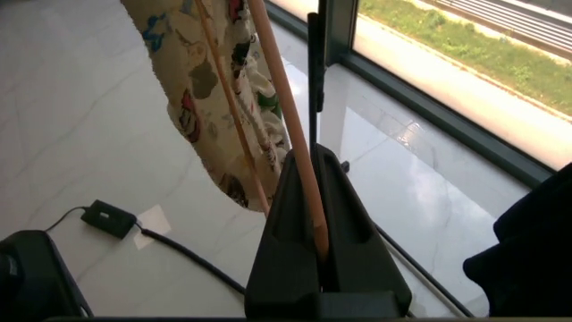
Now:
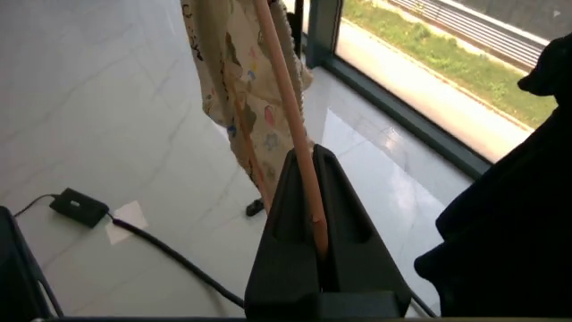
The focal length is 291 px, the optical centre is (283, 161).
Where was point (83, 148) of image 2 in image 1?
[107, 161]
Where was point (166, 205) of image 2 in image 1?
[192, 213]
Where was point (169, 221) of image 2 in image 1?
[195, 229]
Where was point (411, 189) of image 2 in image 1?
[439, 184]
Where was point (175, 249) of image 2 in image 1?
[204, 256]
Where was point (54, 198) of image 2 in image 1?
[85, 210]
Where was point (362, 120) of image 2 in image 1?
[382, 115]
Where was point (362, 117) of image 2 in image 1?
[382, 113]
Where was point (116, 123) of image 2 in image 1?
[137, 134]
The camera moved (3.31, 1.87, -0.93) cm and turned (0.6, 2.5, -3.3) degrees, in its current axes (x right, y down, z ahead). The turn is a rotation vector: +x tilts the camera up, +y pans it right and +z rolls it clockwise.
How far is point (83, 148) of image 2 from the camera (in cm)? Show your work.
Match in image 1: (107, 161)
Lens distortion: small
Without the rotation = (107, 161) rotated by (-0.6, -2.5, 3.3) degrees = (89, 153)
Shift in x = 89 - 83 = 6 px, too small to triangulate
Depth by eye: about 115.6 cm
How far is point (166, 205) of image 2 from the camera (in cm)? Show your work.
Match in image 1: (192, 213)
Lens distortion: small
Without the rotation = (192, 213) rotated by (-0.6, -2.5, 3.3) degrees = (175, 211)
Shift in x = 175 - 166 = 9 px, too small to triangulate
Depth by eye: about 102.7 cm
